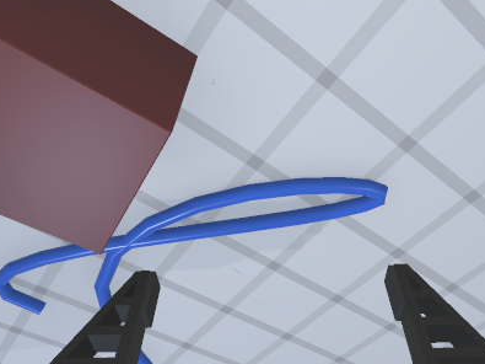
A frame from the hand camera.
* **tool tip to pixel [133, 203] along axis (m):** 0.04
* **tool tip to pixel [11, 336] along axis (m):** 0.04
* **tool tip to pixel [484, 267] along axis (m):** 0.04
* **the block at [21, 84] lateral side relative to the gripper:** left
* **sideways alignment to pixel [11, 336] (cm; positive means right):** -13
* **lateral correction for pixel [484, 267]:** right
